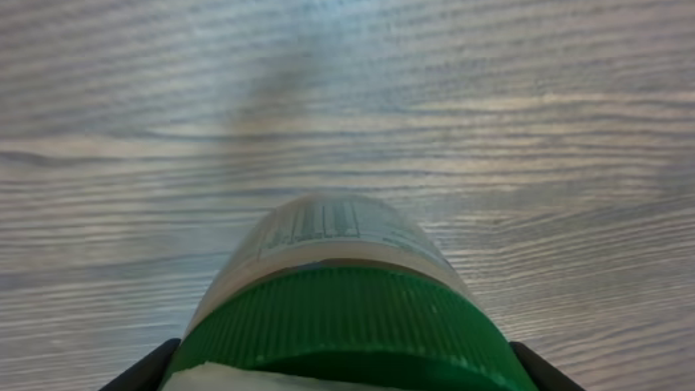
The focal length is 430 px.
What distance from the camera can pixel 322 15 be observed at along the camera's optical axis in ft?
0.74

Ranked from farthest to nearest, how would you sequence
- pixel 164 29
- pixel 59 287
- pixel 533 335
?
pixel 533 335 > pixel 59 287 > pixel 164 29

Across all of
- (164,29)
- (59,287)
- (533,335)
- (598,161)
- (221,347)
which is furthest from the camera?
(533,335)

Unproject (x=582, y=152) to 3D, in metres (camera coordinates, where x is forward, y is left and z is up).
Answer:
(0.265, -0.143, 0.026)

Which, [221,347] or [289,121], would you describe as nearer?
[221,347]

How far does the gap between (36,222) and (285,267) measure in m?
0.21

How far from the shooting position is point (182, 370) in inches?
2.72

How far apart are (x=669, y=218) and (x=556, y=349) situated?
11.5 centimetres

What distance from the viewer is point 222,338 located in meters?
0.07

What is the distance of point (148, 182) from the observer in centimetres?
23.3

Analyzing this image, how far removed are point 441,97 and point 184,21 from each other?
0.462 ft

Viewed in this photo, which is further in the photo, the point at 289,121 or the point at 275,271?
the point at 289,121

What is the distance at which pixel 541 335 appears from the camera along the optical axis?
0.970 ft

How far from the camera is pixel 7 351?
0.799ft

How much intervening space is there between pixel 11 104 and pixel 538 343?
34.6 cm

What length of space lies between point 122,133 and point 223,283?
0.17m

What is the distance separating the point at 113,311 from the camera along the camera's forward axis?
0.811ft

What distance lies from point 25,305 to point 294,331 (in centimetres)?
25.0

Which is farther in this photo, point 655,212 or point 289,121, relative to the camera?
point 655,212

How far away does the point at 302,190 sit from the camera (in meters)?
0.24

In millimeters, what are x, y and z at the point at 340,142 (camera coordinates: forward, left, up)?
(242, 4, 29)

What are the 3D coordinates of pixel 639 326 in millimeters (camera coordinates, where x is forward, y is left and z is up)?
(306, -209, -94)

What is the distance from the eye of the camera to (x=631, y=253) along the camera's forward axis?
0.949 ft
